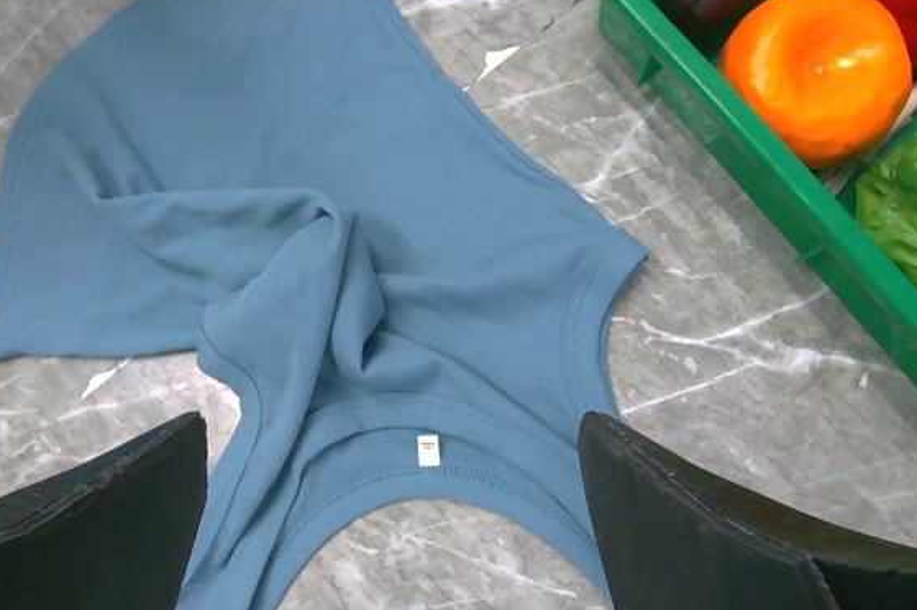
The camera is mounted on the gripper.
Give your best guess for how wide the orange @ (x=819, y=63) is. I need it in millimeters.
about 81 millimeters
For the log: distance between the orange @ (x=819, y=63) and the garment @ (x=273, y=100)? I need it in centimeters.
about 28.5 centimeters
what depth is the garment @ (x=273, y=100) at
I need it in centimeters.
about 38.3 centimeters
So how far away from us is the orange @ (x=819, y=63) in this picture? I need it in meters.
about 0.293 meters
